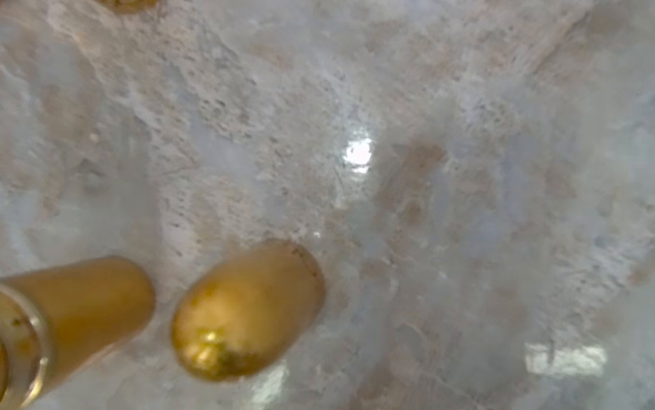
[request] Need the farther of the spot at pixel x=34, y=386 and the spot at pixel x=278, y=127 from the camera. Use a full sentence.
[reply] Depth comparison of the spot at pixel x=34, y=386 and the spot at pixel x=278, y=127: the farther is the spot at pixel x=278, y=127.
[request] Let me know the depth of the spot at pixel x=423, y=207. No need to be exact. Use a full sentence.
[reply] Seen from the camera, the spot at pixel x=423, y=207 lies at a depth of 10 centimetres.
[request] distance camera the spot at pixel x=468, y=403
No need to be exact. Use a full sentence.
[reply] In this image, the depth of the spot at pixel x=468, y=403 is roughly 10 centimetres.
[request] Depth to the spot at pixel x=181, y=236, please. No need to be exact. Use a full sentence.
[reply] The spot at pixel x=181, y=236 appears at a camera distance of 11 centimetres.
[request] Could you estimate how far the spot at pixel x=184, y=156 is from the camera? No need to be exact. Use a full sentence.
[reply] The picture puts the spot at pixel x=184, y=156 at a depth of 11 centimetres.
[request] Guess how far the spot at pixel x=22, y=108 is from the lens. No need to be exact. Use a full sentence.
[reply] From where the picture was taken, the spot at pixel x=22, y=108 is about 12 centimetres away.
